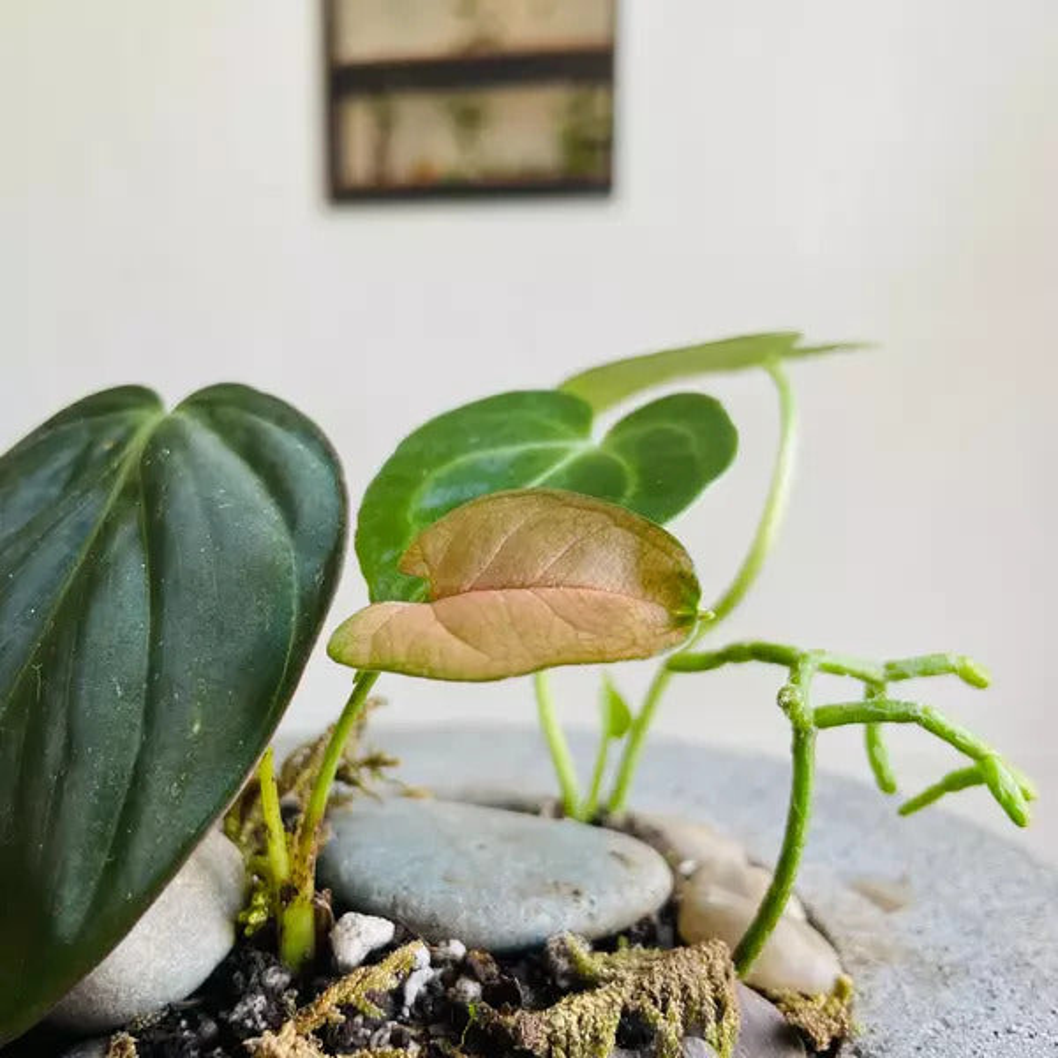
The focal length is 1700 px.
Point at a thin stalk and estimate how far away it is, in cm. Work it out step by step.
Position in the image: (736, 586)
Opposite edges: (612, 808), (789, 381)
Apparent size = √((789 − 612)² + (808 − 381)²) = 462 px
Real size ≈ 7.6 cm
Depth = focal length × real size ÷ apparent size = 1700 × 7.6 ÷ 462 = 28.0 cm
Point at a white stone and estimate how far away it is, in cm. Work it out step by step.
Position in the image: (164, 944)
Opposite edges: (83, 1030), (242, 863)
Apparent size = √((242 − 83)² + (1030 − 863)²) = 231 px
Real size ≈ 3.1 cm
Depth = focal length × real size ÷ apparent size = 1700 × 3.1 ÷ 231 = 22.8 cm
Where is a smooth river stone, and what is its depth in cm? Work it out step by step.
Position in the image: (489, 873)
Opposite edges: (323, 856), (669, 891)
Apparent size = √((669 − 323)² + (891 − 856)²) = 348 px
Real size ≈ 5.1 cm
Depth = focal length × real size ÷ apparent size = 1700 × 5.1 ÷ 348 = 24.9 cm
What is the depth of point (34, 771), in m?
0.202
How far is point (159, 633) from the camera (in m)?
0.208
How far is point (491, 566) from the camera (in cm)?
20.9
